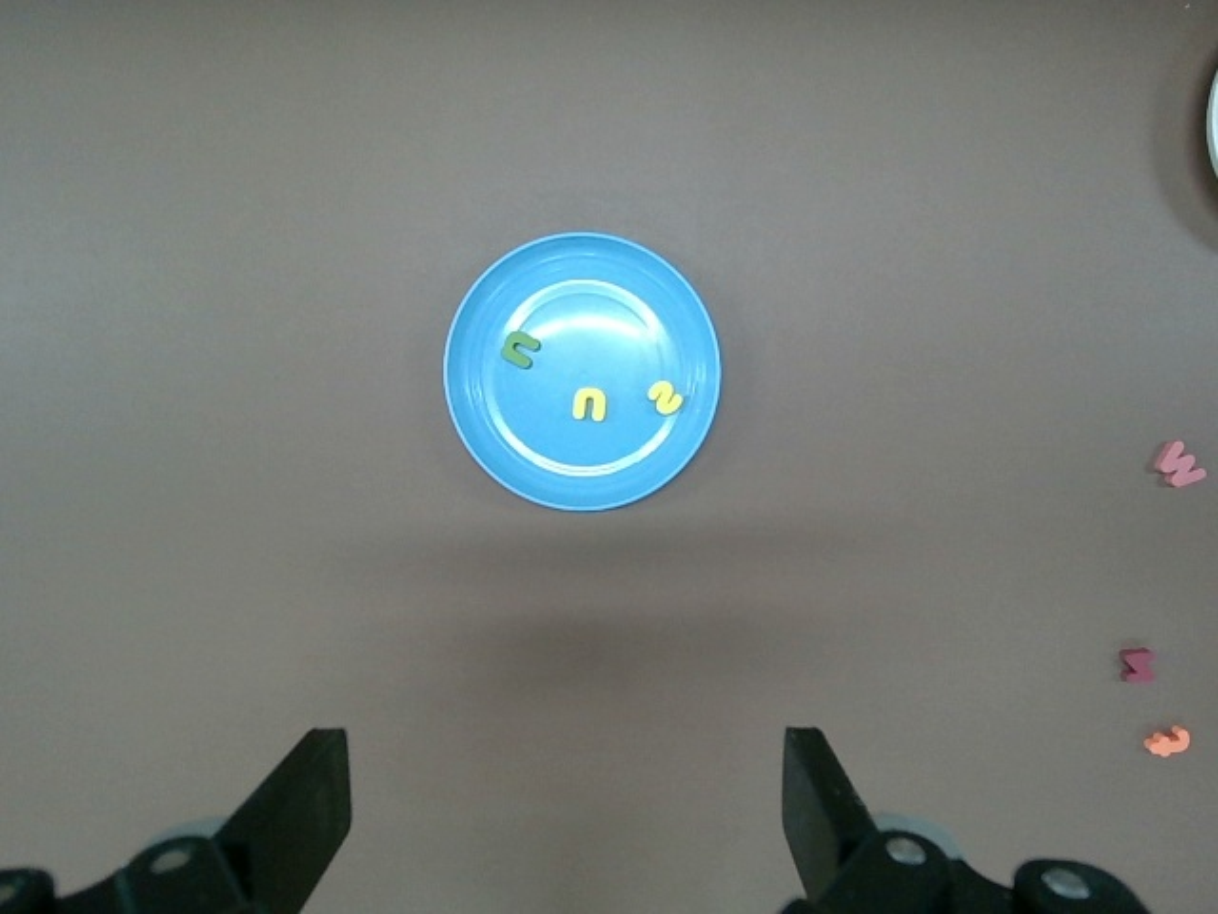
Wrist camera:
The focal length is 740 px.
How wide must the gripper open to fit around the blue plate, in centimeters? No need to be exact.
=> 20
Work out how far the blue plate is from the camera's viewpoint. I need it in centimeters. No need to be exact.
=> 54
